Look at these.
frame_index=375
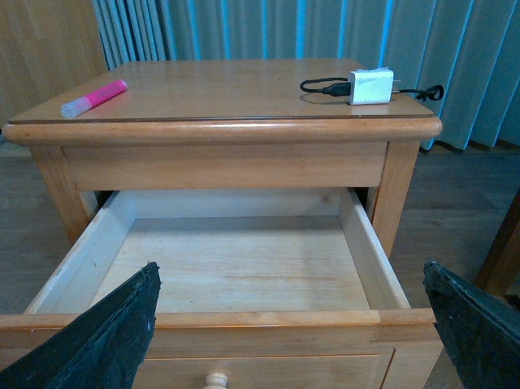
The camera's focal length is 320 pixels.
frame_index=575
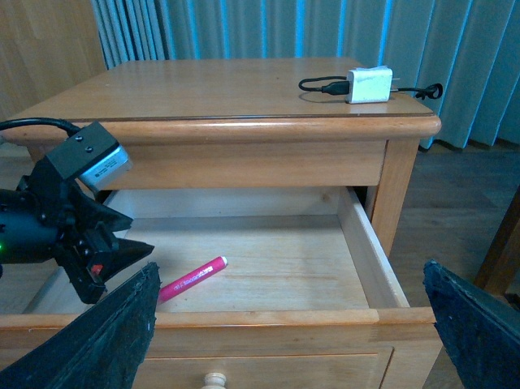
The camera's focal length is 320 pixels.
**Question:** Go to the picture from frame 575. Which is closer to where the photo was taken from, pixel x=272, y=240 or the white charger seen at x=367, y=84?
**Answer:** It's the white charger seen at x=367, y=84.

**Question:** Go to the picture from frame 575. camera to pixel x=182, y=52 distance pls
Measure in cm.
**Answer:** The depth is 122.4 centimetres.

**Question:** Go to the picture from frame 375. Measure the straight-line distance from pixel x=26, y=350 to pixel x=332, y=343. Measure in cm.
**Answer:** I'd say 24.3 centimetres.

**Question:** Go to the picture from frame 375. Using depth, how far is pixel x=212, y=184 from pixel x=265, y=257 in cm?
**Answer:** Roughly 13.2 centimetres.

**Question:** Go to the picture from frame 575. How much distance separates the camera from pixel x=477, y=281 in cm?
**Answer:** 75.9 centimetres.

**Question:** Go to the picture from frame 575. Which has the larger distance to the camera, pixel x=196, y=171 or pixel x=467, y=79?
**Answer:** Pixel x=467, y=79 sits farther back.

